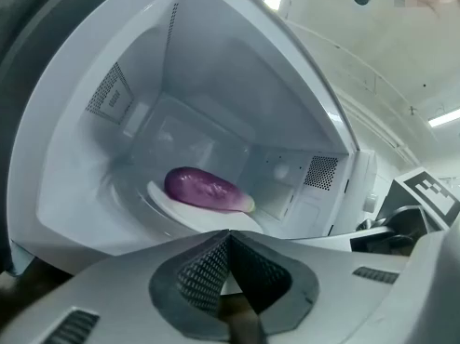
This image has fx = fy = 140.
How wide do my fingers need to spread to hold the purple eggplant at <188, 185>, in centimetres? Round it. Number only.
4
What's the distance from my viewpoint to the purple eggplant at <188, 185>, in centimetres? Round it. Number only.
15
